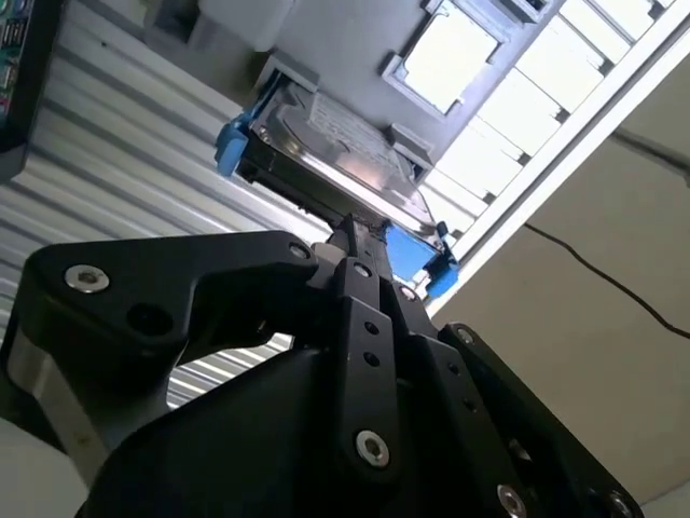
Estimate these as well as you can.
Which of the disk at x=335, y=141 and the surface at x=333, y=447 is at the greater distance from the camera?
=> The disk at x=335, y=141, it's more distant.
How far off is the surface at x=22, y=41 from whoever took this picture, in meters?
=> Around 0.262 meters.
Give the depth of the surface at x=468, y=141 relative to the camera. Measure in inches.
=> Approximately 12.5 inches.
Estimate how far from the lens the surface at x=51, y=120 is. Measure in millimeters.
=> Approximately 309 millimeters.
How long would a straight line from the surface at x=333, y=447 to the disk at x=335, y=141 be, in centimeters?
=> The distance is about 16.1 centimeters.
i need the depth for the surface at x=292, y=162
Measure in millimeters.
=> 168 millimeters or so.
